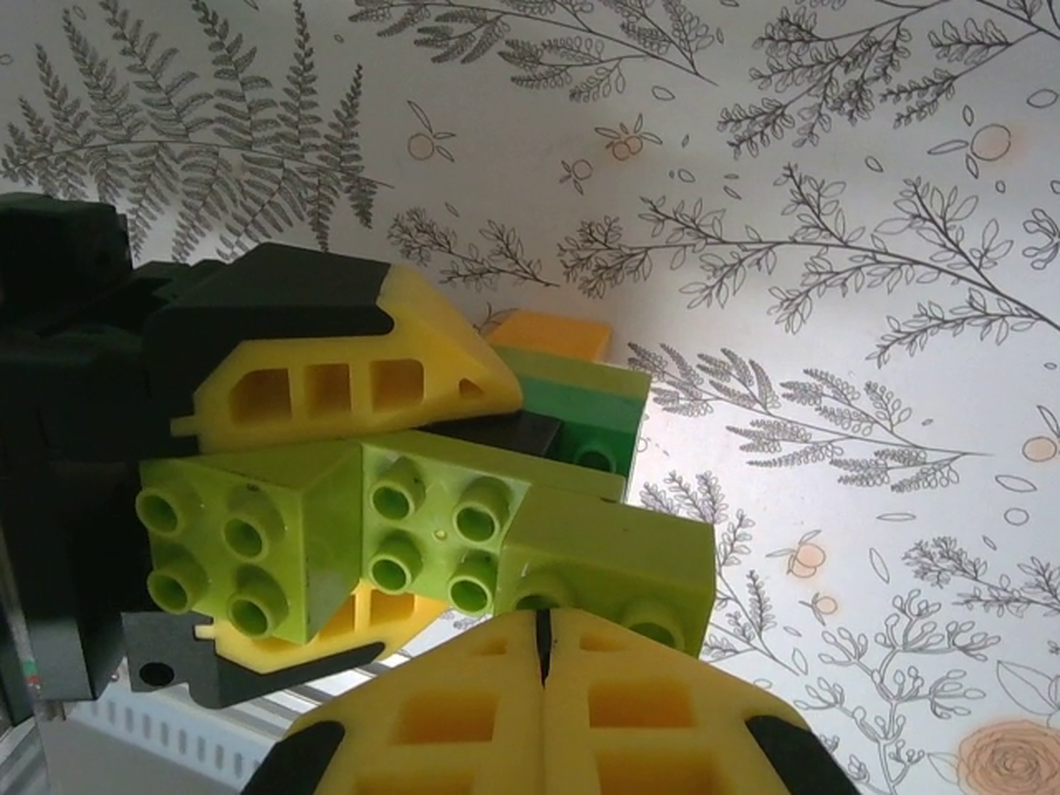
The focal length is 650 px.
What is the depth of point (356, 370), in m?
0.12
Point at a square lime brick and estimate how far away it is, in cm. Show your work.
Pixel: (255, 529)
Endpoints: (149, 542), (360, 542)
Span in the image = 360 − 149 = 211 px
True span ≈ 3.6 cm
Depth = focal length × true span / span in the image = 650 × 3.6 / 211 = 11.1 cm
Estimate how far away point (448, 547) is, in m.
0.12
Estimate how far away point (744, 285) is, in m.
0.19
